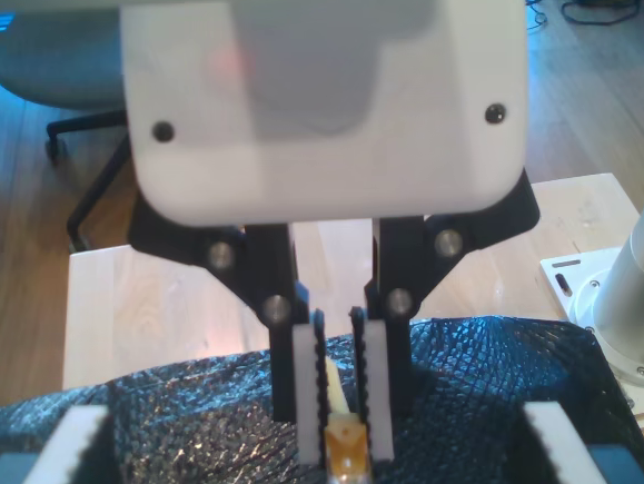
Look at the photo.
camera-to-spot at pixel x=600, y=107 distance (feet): 6.5
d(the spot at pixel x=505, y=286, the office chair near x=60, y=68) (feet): 3.4
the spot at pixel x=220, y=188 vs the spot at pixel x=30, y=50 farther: spot at pixel x=30, y=50
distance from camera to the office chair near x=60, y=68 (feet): 4.4
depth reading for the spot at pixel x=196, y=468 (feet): 1.5
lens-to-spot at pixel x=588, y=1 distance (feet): 7.6
